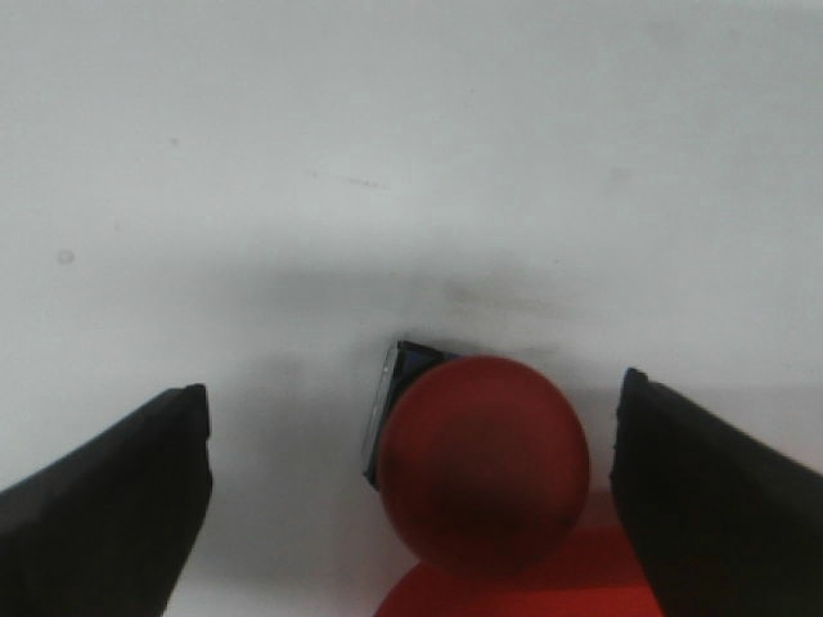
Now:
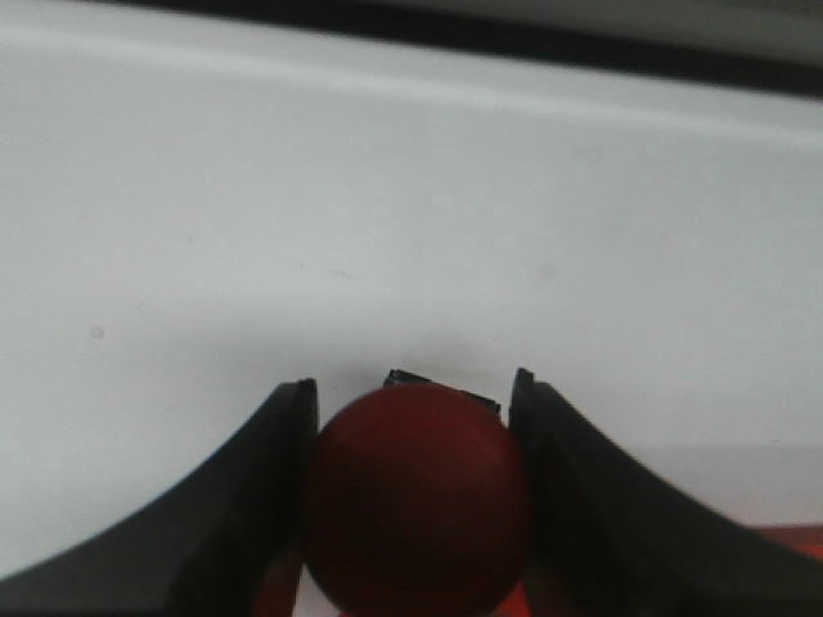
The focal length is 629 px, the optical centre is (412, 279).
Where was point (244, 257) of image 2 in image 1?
[248, 164]
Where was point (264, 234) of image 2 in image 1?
[271, 135]
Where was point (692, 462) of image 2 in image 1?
[793, 405]
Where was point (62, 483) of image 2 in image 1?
[41, 438]
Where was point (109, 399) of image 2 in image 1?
[92, 338]
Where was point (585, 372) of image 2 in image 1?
[666, 300]
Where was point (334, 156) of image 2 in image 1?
[355, 34]
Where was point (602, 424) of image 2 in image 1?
[685, 363]
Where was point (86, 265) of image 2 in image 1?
[54, 175]
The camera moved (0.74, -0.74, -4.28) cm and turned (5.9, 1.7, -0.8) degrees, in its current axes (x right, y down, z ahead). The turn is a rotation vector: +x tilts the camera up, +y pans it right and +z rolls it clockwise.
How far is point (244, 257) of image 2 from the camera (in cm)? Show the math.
Match in image 1: (248, 164)
Lens distortion: small
Corrected for the turn = (248, 164) rotated by (-5.9, -1.7, 0.8) degrees = (231, 227)
Disparity in y = 227 − 257 = -30 px
Pixels from centre = 227 − 279 = -52 px
Depth = (focal length × move down − pixels from centre × move ahead) / disparity = (629 × (-0.74) − (-52) × (-4.28)) / (-30) = (-465.46 − 222.56) / (-30) = -688.02 / (-30) = 22.9 cm
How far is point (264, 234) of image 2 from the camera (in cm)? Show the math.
Match in image 1: (271, 135)
Lens distortion: small
Corrected for the turn = (271, 135) rotated by (-5.9, -1.7, 0.8) degrees = (256, 199)
Disparity in y = 199 − 234 = -35 px
Pixels from centre = 199 − 279 = -80 px
Depth = (focal length × move down − pixels from centre × move ahead) / disparity = (629 × (-0.74) − (-80) × (-4.28)) / (-35) = (-465.46 − 342.4) / (-35) = -807.86 / (-35) = 23.1 cm
